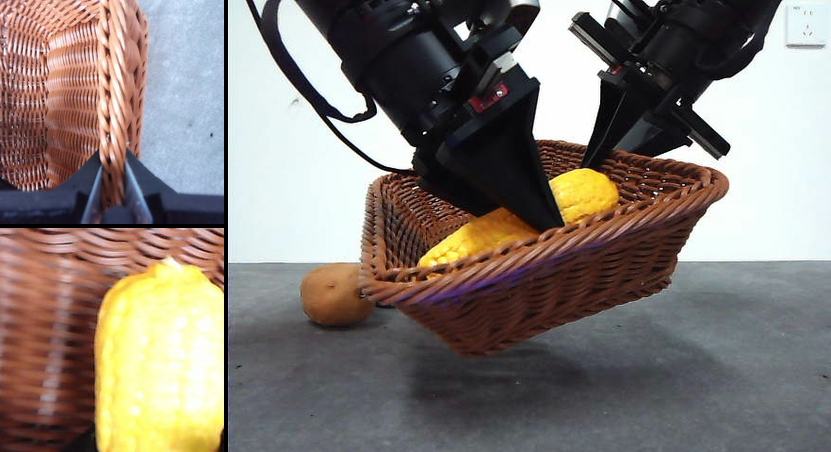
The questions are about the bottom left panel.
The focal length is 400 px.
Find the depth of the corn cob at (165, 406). 10.3 centimetres, roughly.
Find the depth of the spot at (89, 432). 12.0 centimetres, roughly.
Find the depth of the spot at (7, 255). 18.2 centimetres, roughly.
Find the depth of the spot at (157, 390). 10.3 centimetres, roughly.
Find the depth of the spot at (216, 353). 10.6 centimetres, roughly.
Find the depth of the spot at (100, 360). 10.9 centimetres, roughly.
